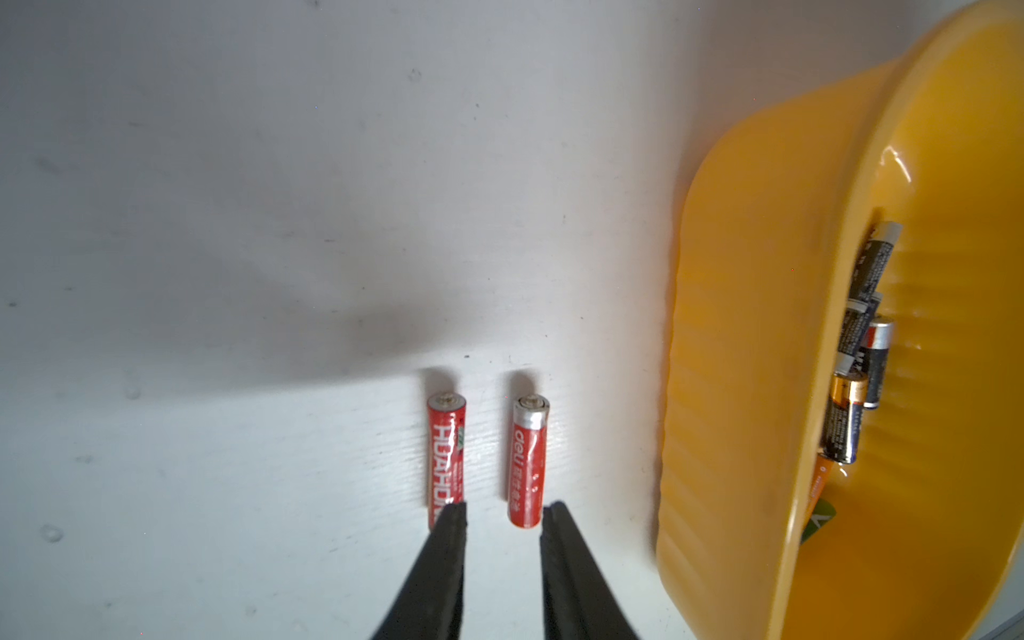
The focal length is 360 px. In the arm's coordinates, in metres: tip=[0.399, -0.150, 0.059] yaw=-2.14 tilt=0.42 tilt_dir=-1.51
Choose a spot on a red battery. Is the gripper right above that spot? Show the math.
Red battery: pixel (531, 407)
Going straight down, the gripper lands at: (468, 432)
Gap right in the picture ≈ 0.021 m
Gap up in the picture ≈ 0.011 m
Picture right, in the arm's axes = (cos(yaw), sin(yaw)) = (cos(-2.14), sin(-2.14)) = (-0.539, -0.842)
Picture up, in the arm's axes = (-sin(yaw), cos(yaw)) = (0.842, -0.539)
Move = gap right × picture right + gap up × picture up = 0.021 × (-0.539, -0.842) + 0.011 × (0.842, -0.539) = (-0.002, -0.024) m
Goal = tip + move = (0.399, -0.150) + (-0.002, -0.024) = (0.397, -0.174) m
Distance to move = √((-0.002)² + (-0.024)²) = 0.024 m
Lined up (within 0.02 m)? 0.024 ≥ 0.02, so no
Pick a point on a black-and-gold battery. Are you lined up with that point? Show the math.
Black-and-gold battery: pixel (848, 394)
Going straight down, the gripper lands at: (468, 432)
Gap right in the picture ≈ 0.198 m
Gap up in the picture ≈ -0.010 m (as if seen from straight overhead; perspective puts the point's pixel above the landing spot)
Picture right, in the arm's axes = (cos(yaw), sin(yaw)) = (cos(-2.14), sin(-2.14)) = (-0.539, -0.842)
Picture up, in the arm's axes = (-sin(yaw), cos(yaw)) = (0.842, -0.539)
Move = gap right × picture right + gap up × picture up = 0.198 × (-0.539, -0.842) + (-0.010) × (0.842, -0.539) = (-0.115, -0.161) m
Goal = tip + move = (0.399, -0.150) + (-0.115, -0.161) = (0.284, -0.311) m
Distance to move = √((-0.115)² + (-0.161)²) = 0.198 m
Lined up (within 0.02 m)? 0.198 ≥ 0.02, so no
